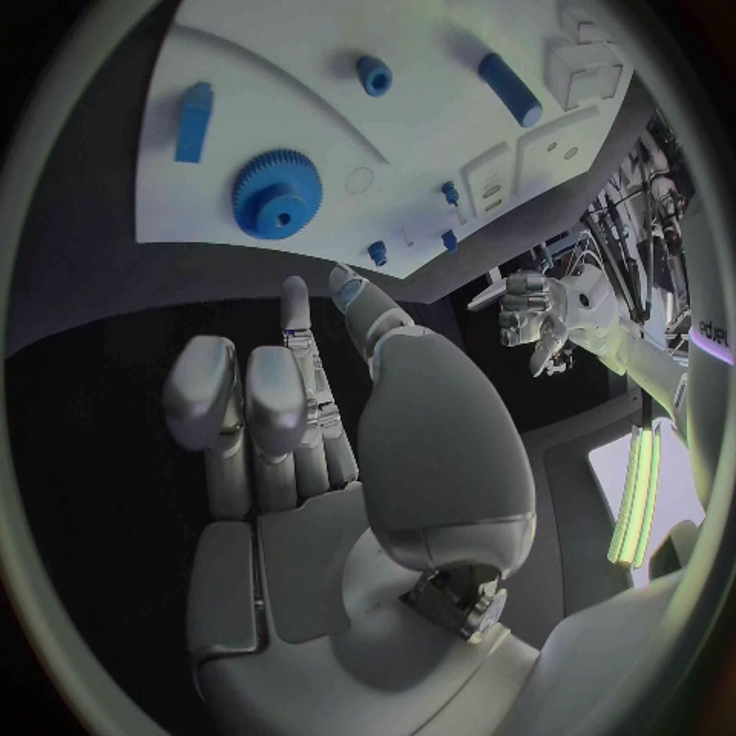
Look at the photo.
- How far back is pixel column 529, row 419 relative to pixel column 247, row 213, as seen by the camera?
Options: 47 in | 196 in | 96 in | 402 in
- 96 in
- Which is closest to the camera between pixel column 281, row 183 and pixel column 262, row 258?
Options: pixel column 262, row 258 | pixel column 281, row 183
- pixel column 281, row 183
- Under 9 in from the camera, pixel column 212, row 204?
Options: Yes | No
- Yes
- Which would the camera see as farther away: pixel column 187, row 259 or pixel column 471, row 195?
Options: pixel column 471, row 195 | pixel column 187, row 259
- pixel column 471, row 195
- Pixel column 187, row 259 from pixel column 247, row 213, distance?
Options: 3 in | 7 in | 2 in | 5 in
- 3 in
